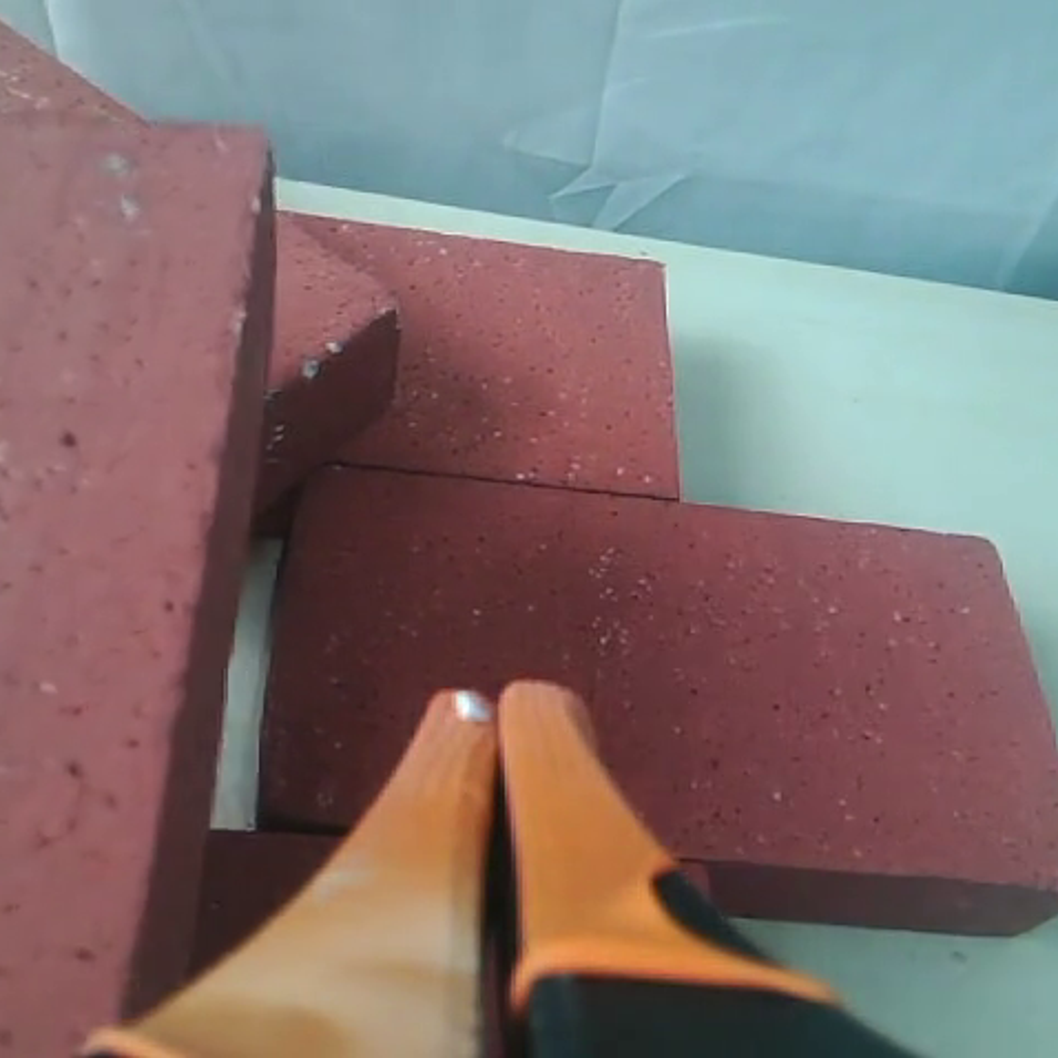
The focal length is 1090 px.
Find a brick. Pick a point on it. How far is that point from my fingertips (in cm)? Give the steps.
Where the fingertips would meet: pixel (503, 770), depth ~ 12.0 cm
Brick: pixel (824, 720), depth ~ 32.9 cm
Ahead = object depth - fingertip depth = 32.9 - 12.0 = 20.9 cm
Right of the fingertips ~ 9.5 cm
Down from the fingertips ~ 4.0 cm
Total distance = sqrt(ahead**2 + right**2 + down**2) = sqrt(20.9**2 + 9.5**2 + 4.0**2) = 23.3 cm
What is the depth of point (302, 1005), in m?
0.06
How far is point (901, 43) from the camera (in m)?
0.46
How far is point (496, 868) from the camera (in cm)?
9.9
